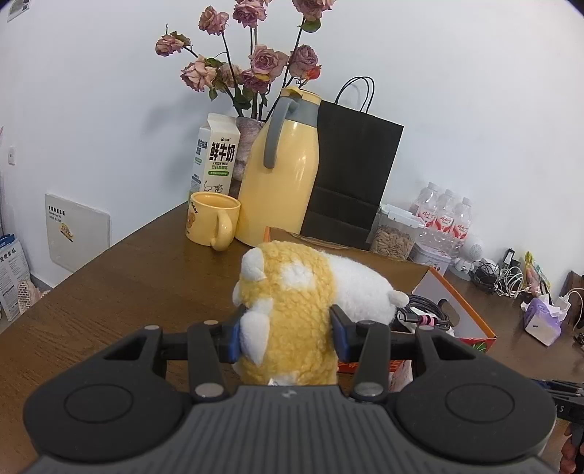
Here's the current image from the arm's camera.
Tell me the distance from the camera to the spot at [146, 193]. 30.3 in.
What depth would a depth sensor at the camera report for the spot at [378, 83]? 23.9 in.
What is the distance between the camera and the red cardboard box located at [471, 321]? 13.3 in.
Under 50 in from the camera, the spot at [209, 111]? Yes.
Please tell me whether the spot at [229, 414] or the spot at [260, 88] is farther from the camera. The spot at [260, 88].
